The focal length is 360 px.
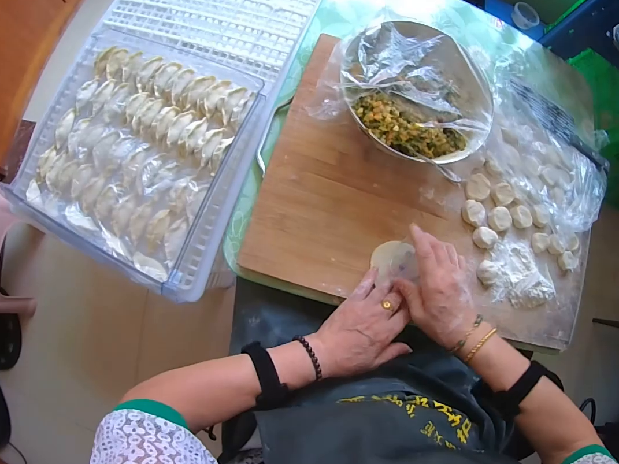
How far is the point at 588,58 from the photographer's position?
0.75 meters

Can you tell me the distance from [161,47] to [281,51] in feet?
0.76

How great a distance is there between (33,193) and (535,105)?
916mm

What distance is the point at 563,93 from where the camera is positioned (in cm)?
53.0

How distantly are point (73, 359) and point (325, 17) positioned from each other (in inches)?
43.41

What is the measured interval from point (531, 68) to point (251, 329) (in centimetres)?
66.9

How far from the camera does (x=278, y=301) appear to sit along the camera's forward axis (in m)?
0.46

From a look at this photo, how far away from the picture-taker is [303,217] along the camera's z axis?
0.44 meters

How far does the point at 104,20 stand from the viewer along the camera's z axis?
1.797 feet

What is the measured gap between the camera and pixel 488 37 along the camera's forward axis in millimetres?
526

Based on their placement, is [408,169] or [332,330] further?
[408,169]

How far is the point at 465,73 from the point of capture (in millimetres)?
400

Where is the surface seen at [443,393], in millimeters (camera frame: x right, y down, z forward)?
(175, 216, 413)

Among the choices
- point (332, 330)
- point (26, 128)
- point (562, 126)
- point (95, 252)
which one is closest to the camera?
point (332, 330)

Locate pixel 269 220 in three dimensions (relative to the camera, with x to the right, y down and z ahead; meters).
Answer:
(-0.050, -0.015, 0.434)

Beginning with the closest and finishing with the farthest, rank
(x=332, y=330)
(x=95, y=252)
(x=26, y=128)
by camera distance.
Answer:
1. (x=332, y=330)
2. (x=95, y=252)
3. (x=26, y=128)

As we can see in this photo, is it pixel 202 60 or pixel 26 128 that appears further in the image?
pixel 26 128

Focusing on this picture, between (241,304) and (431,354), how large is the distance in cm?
28.5

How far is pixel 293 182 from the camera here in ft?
1.44

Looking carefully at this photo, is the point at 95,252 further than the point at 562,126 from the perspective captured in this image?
No

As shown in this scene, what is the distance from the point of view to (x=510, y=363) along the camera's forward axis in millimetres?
312

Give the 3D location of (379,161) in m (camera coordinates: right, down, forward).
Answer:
(0.092, -0.093, 0.456)

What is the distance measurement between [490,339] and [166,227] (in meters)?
0.47
